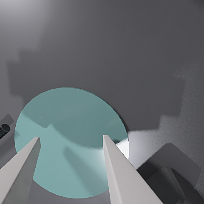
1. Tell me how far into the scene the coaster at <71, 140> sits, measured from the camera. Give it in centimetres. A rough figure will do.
The camera is 13 cm from the coaster at <71, 140>.
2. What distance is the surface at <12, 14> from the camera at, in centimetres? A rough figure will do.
Roughly 12 cm from the viewpoint.
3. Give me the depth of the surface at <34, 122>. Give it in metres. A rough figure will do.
Around 0.13 m.
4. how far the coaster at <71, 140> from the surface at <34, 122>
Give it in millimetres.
approx 33 mm
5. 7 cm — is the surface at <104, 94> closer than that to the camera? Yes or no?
No.
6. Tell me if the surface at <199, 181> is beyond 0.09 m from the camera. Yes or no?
Yes.
